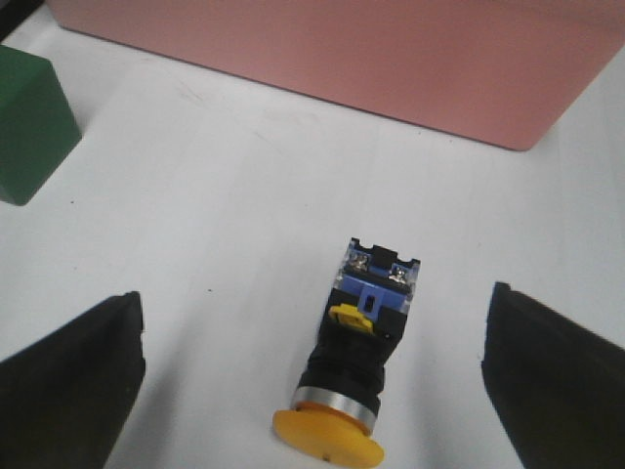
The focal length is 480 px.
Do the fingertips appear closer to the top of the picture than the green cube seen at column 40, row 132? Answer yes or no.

No.

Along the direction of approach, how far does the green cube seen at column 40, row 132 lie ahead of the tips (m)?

Roughly 0.113 metres.

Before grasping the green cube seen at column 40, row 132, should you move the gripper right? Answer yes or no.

No.

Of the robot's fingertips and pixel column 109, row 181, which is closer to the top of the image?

Pixel column 109, row 181.

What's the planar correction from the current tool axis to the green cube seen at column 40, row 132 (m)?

Left by 0.115 metres, up by 0.032 metres.

